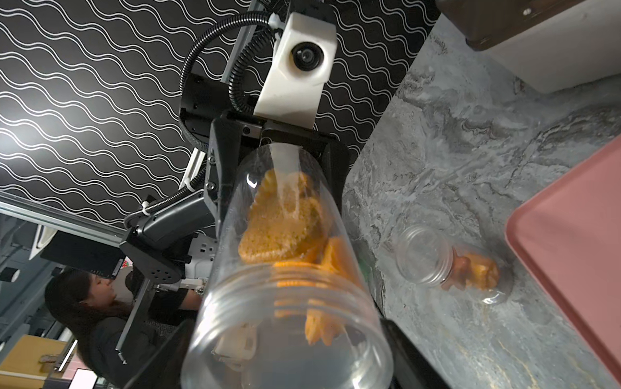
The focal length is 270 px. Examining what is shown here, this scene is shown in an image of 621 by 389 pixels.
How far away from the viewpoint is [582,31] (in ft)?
0.929

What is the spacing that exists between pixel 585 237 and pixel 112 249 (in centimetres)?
99.7

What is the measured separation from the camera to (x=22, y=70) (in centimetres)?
50.0

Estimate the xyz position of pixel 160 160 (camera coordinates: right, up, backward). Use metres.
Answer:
(-0.383, 0.083, -0.647)

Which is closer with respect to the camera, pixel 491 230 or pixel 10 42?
pixel 491 230

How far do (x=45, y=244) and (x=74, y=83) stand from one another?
1.534ft

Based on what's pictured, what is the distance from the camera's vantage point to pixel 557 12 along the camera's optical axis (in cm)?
26.9

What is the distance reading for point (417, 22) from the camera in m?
0.702

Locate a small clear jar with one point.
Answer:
(453, 269)

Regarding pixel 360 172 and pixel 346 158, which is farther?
pixel 360 172

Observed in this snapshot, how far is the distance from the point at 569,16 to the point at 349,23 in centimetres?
48.0

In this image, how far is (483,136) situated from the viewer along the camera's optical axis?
447 mm

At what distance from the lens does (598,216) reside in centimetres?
30.2

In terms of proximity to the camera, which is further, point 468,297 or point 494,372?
point 468,297

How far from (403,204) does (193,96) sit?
0.427 m

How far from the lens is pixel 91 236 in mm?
652

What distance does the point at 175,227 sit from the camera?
381 mm

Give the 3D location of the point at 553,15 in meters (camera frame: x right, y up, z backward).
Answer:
(0.233, 0.162, -0.272)
